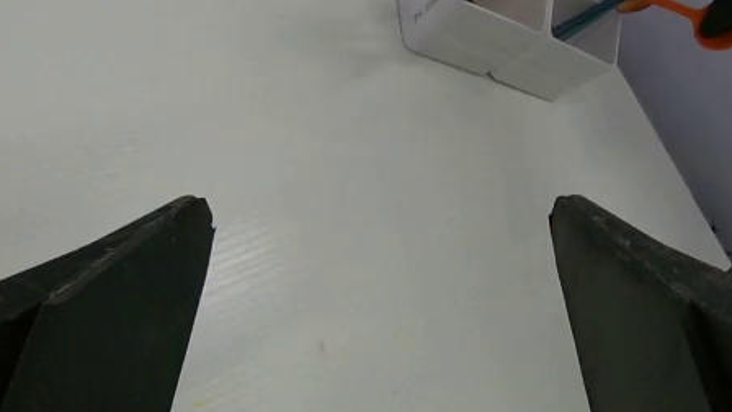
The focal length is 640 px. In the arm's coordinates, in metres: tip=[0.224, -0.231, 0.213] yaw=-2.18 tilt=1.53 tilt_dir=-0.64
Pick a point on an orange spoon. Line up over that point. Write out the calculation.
Orange spoon: pixel (716, 43)
Where the gripper would land: (128, 395)
Error right in the picture: about 0.296 m
Error up in the picture: about 0.244 m
Picture right, in the arm's axes = (cos(yaw), sin(yaw)) = (cos(-2.18), sin(-2.18)) = (-0.572, -0.820)
Picture up, in the arm's axes = (-sin(yaw), cos(yaw)) = (0.820, -0.572)
Move = error right * picture right + error up * picture up = 0.296 * (-0.572, -0.820) + 0.244 * (0.820, -0.572) = (0.031, -0.382) m
Goal = tip + move = (0.224, -0.231) + (0.031, -0.382) = (0.255, -0.613) m
Distance to move = sqrt(0.031^2 + (-0.382)^2) = 0.383 m
Lined up to begin with (within 0.02 m)? 0.383 >= 0.02, so no
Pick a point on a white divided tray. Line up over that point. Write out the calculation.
White divided tray: pixel (494, 35)
Where the gripper would land: (128, 395)
Error right in the picture: about 0.194 m
Error up in the picture: about 0.288 m
Picture right, in the arm's axes = (cos(yaw), sin(yaw)) = (cos(-2.18), sin(-2.18)) = (-0.572, -0.820)
Picture up, in the arm's axes = (-sin(yaw), cos(yaw)) = (0.820, -0.572)
Move = error right * picture right + error up * picture up = 0.194 * (-0.572, -0.820) + 0.288 * (0.820, -0.572) = (0.125, -0.324) m
Goal = tip + move = (0.224, -0.231) + (0.125, -0.324) = (0.349, -0.555) m
Distance to move = sqrt(0.125^2 + (-0.324)^2) = 0.347 m
Lined up to begin with (within 0.02 m)? 0.347 >= 0.02, so no
